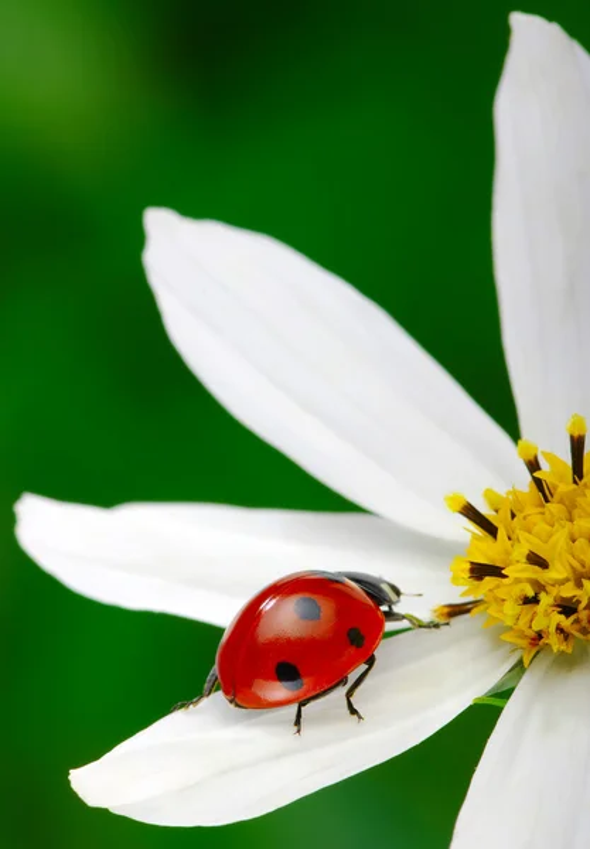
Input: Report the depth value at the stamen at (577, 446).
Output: 0.07 metres.
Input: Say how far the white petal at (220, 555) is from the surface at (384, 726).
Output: I get 0.01 metres.
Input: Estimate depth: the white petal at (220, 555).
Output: I'd say 0.07 metres.
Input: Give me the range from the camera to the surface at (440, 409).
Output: Looks like 0.07 metres.
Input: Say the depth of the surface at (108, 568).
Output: The camera is 0.07 metres from the surface at (108, 568).
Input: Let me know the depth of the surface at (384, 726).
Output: It's roughly 0.06 metres from the lens.
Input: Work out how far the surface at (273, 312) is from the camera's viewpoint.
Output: Estimated at 0.07 metres.
